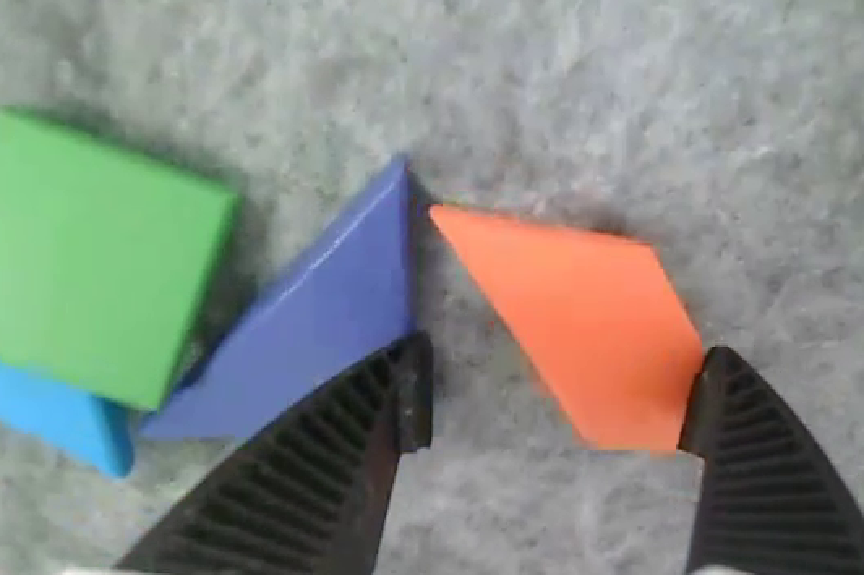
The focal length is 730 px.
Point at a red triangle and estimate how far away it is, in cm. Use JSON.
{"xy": [589, 303], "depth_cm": 11.7}
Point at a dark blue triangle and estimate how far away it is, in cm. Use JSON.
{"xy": [341, 303], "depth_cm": 12.3}
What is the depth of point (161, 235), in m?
0.115
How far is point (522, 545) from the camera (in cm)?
15.0
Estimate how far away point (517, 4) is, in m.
0.103
